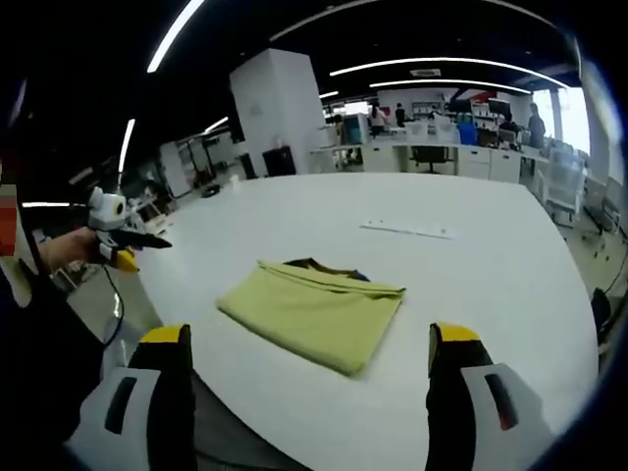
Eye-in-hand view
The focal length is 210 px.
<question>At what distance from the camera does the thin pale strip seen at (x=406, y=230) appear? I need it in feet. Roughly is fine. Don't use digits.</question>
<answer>two feet</answer>
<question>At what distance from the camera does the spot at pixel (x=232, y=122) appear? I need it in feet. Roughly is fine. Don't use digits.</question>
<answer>ten feet</answer>
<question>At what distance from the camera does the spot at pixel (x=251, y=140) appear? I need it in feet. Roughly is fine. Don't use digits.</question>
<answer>ten feet</answer>
